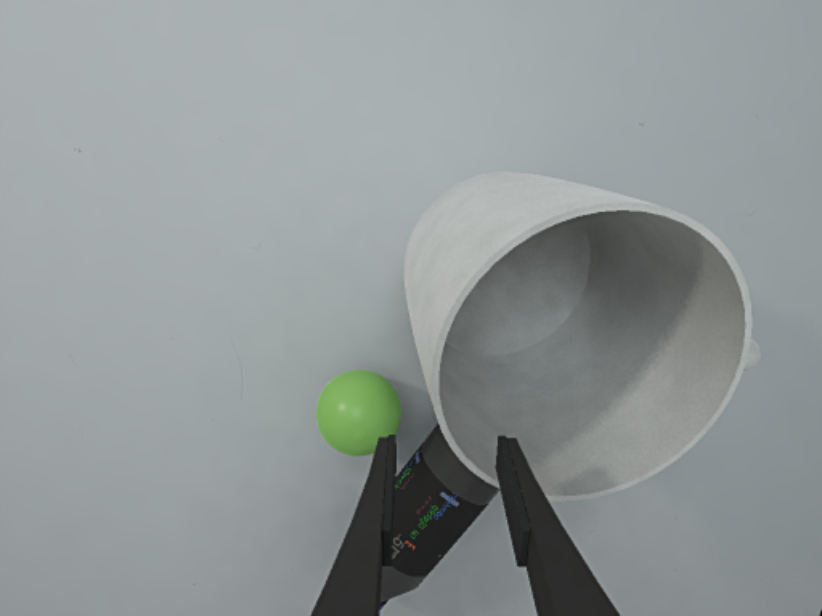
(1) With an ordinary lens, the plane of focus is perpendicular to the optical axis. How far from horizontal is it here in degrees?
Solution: 23 degrees.
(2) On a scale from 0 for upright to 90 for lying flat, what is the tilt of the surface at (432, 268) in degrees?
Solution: 1 degree.
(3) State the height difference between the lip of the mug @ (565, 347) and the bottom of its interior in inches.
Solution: 3.7 inches.
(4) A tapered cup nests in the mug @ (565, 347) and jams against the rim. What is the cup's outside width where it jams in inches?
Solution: 3.7 inches.
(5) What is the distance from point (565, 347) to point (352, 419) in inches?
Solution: 4.1 inches.
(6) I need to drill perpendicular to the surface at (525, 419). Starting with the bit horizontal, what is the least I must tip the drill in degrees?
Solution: 2 degrees.
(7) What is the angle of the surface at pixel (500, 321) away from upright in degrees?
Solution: 90 degrees.
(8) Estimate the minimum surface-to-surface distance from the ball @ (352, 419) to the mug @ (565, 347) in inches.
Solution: 1.0 inches.
